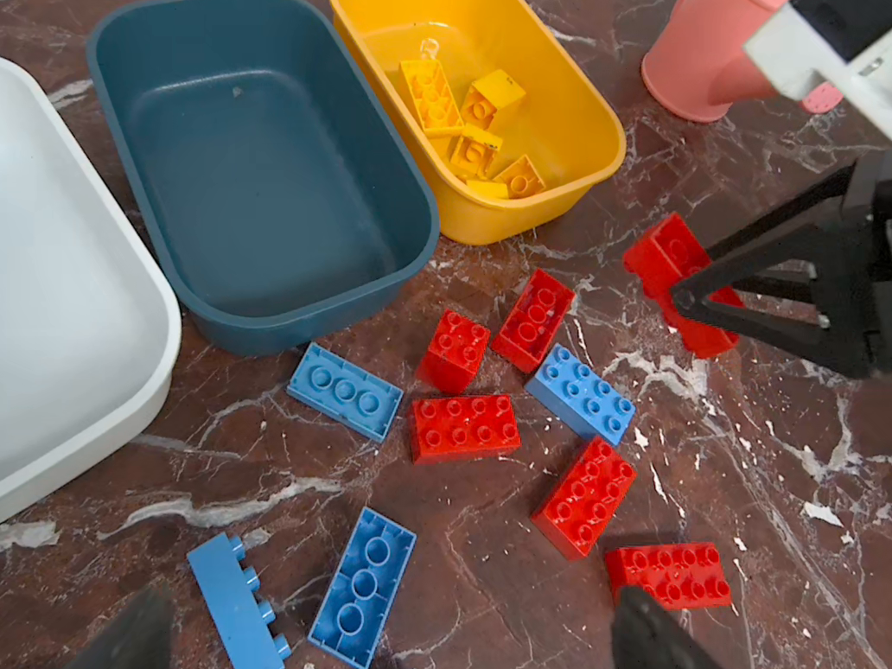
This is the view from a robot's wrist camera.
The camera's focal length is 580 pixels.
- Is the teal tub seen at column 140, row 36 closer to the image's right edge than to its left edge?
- No.
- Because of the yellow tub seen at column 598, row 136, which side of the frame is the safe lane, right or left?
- Left.
